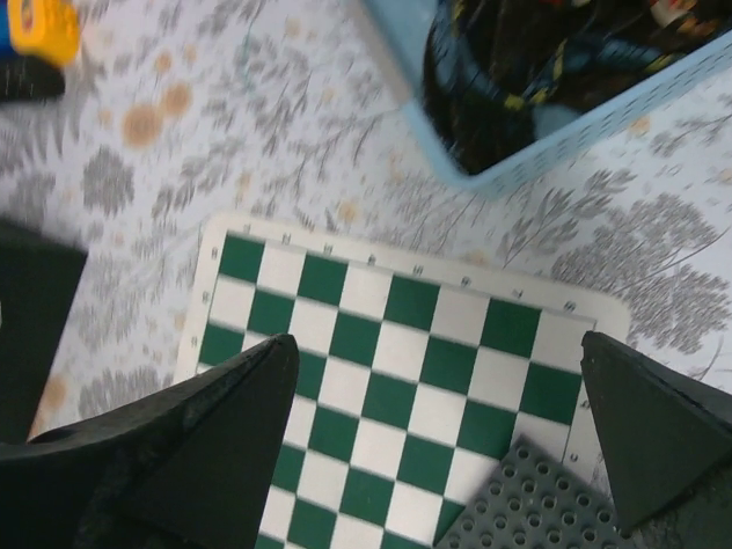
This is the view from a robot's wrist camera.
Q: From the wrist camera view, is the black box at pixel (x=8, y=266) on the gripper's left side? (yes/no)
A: Yes.
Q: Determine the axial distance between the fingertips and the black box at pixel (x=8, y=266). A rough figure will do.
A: Around 7 inches.
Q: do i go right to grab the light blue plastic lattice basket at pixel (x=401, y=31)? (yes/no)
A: No.
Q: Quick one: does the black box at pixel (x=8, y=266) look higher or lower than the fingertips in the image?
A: Higher.
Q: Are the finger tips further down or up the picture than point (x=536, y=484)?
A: Up.
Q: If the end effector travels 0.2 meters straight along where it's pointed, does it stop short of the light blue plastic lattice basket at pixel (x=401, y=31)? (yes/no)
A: Yes.
